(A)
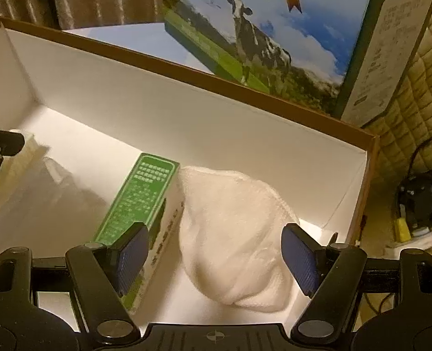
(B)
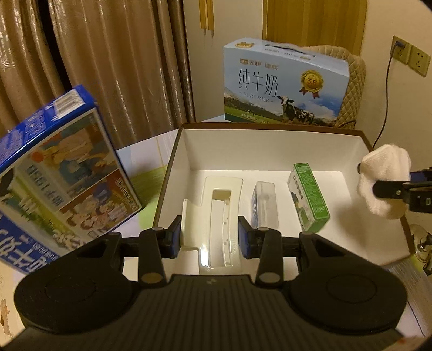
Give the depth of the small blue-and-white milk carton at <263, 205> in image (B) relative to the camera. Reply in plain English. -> The depth of the small blue-and-white milk carton at <263, 205> in image (B) is 31.1 cm.
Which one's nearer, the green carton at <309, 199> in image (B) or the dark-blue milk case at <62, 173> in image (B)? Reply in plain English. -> From the camera's viewpoint, the closer of the green carton at <309, 199> in image (B) and the dark-blue milk case at <62, 173> in image (B) is the dark-blue milk case.
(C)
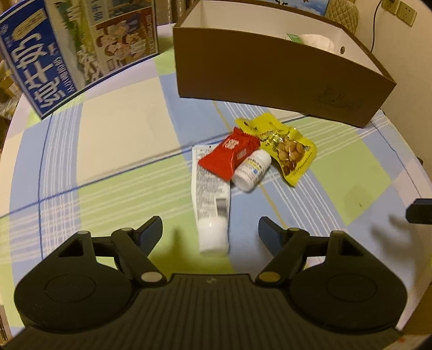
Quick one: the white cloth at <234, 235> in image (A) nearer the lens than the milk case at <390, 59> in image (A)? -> Yes.
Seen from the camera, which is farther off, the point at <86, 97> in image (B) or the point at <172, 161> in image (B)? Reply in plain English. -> Out of the point at <86, 97> in image (B) and the point at <172, 161> in image (B), the one further from the camera is the point at <172, 161> in image (B).
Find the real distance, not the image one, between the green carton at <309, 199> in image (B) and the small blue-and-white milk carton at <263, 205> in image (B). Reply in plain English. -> Measured in 3D, the distance from the green carton at <309, 199> in image (B) to the small blue-and-white milk carton at <263, 205> in image (B) is 7.5 cm.
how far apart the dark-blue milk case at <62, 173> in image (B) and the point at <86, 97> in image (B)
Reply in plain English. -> The vector from the dark-blue milk case at <62, 173> in image (B) to the point at <86, 97> in image (B) has a length of 9.8 cm.
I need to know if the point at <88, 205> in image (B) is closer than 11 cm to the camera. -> No.
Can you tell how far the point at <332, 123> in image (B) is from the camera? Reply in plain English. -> Relative to the camera, the point at <332, 123> in image (B) sits at a depth of 36.0 cm.
